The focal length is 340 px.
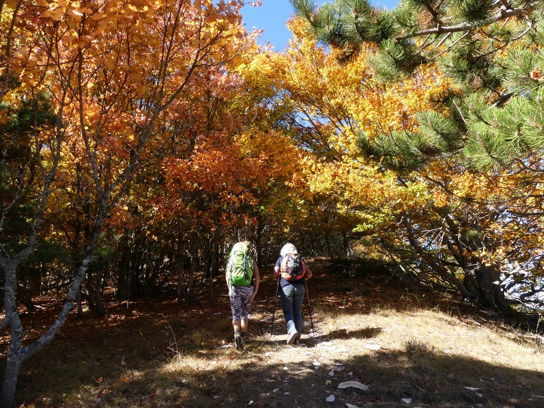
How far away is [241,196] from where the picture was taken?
27.0ft

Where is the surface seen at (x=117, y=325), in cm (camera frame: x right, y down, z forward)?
(-365, 287, 812)

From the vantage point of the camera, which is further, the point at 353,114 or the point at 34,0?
the point at 353,114

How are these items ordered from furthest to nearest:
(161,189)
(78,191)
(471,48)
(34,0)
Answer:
(161,189)
(78,191)
(471,48)
(34,0)

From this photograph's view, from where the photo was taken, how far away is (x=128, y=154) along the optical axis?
7.66 meters

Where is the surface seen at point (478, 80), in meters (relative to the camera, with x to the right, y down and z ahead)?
(3.65, -2.18, 6.07)

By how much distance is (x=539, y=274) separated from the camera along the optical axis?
844 centimetres

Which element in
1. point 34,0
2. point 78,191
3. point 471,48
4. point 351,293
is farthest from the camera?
point 351,293

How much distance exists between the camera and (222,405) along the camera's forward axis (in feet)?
13.0

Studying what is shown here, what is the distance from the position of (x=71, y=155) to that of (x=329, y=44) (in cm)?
582

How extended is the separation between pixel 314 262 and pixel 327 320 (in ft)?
33.6

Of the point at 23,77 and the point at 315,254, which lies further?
the point at 315,254

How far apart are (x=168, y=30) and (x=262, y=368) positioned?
494 cm

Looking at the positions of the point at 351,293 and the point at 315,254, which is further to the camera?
the point at 315,254

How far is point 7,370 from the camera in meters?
4.12

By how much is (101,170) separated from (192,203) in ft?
8.35

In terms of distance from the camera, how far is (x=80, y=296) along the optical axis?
8508mm

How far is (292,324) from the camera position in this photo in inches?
230

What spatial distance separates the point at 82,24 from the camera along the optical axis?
398cm

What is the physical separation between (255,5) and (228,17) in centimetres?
280

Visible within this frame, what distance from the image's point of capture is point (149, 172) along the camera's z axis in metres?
9.09

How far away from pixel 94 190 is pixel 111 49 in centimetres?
442

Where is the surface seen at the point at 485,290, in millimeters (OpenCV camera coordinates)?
(6642, 2682, 10664)
